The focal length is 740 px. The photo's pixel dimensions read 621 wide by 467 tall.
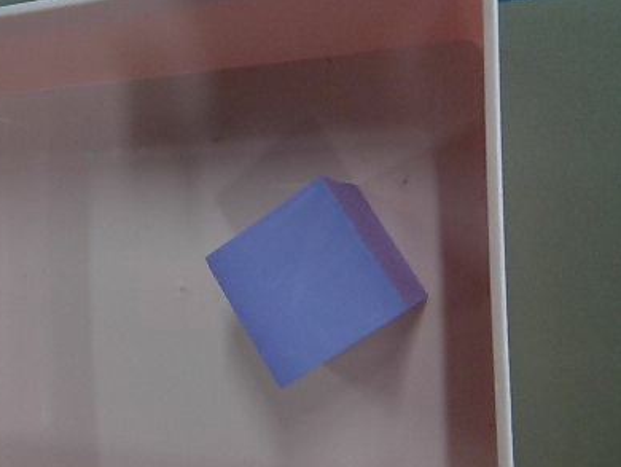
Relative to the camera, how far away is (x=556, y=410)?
0.32 m

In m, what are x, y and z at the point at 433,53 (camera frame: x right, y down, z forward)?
(0.056, -0.081, 0.333)

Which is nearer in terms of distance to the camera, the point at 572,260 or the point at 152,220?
the point at 572,260

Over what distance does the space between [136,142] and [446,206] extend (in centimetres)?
16.3

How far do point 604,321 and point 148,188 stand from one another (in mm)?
223

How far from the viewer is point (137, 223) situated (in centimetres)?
38.0

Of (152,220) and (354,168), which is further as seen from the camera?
(152,220)

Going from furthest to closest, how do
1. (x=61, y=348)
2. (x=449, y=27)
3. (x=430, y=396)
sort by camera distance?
(x=61, y=348) > (x=430, y=396) > (x=449, y=27)

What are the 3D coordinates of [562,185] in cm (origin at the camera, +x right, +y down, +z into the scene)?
(10.7, -2.1, 32.1)

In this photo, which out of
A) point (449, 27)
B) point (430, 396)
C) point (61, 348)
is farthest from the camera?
point (61, 348)

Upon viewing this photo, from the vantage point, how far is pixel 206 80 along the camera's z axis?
1.206 feet

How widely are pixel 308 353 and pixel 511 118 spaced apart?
0.448ft

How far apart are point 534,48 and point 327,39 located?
0.09 metres

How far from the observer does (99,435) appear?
38.8cm

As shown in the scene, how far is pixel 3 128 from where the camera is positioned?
0.41 metres

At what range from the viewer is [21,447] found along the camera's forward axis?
403mm

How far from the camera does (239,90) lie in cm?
36.2

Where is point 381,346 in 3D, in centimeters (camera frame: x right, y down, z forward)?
(3.2, 5.1, 34.2)

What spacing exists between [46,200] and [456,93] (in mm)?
225

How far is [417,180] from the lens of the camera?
0.34m

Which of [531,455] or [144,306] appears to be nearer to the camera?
[531,455]

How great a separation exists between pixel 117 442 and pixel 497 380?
9.01 inches

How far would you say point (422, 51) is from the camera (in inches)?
13.19
